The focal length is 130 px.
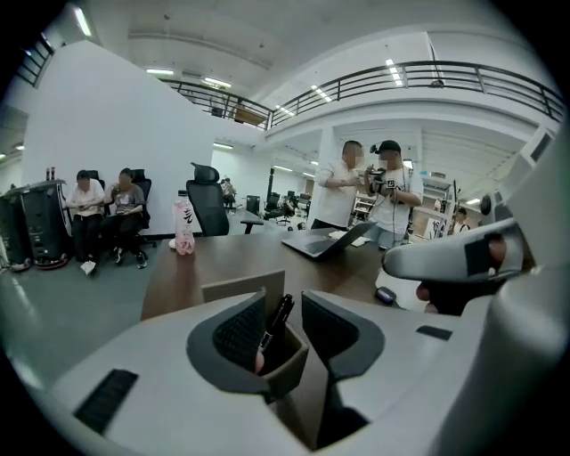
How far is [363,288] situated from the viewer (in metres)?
0.371

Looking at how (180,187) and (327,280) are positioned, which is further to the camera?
(180,187)

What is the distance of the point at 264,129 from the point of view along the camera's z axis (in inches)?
154.90

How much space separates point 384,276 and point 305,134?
3.315 m

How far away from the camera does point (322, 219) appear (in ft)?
4.588

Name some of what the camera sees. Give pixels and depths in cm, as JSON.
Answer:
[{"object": "pen holder", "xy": [238, 288], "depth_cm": 11.2}]

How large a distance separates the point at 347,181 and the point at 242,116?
4280 mm

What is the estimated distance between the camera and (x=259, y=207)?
18.774ft

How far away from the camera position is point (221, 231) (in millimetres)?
1187

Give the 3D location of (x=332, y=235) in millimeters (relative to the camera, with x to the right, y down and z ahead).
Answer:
(323, 59, 899)

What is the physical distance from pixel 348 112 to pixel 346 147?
1.461 meters

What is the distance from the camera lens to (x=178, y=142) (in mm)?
1578

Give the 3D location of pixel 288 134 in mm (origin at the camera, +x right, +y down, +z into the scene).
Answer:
(59, -2346, 3030)

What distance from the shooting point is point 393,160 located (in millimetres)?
923

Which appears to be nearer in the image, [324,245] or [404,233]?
[324,245]

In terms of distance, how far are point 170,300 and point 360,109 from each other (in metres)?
2.920

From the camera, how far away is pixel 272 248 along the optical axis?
1.901 feet

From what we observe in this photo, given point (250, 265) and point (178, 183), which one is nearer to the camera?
point (250, 265)
